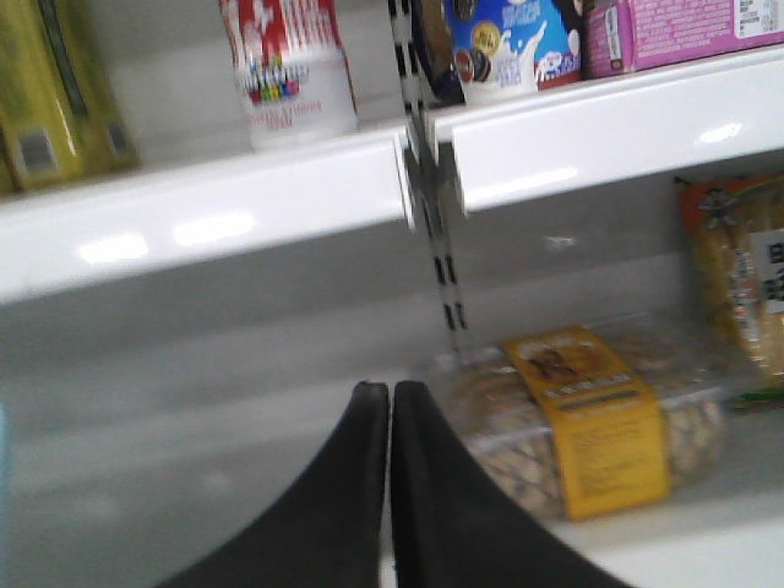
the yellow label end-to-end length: 16.1 cm
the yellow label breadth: 7.4 cm
